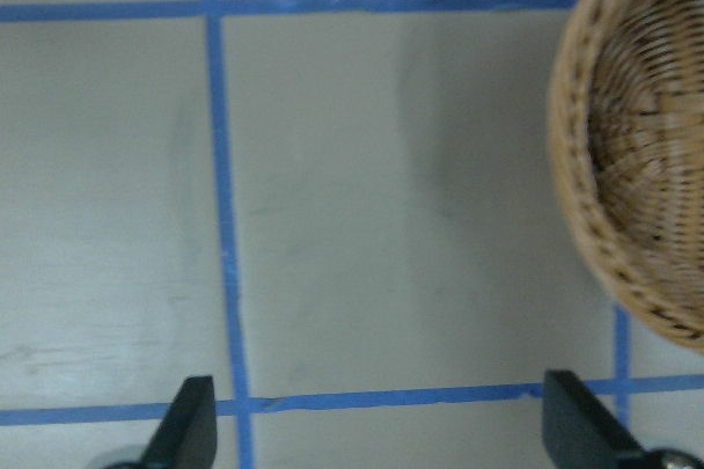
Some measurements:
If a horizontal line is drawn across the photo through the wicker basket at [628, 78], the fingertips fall below it.
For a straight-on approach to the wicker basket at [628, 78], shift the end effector 15.9cm right and 11.0cm up.
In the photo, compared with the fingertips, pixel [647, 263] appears higher.
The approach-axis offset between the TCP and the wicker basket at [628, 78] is 16.3cm.
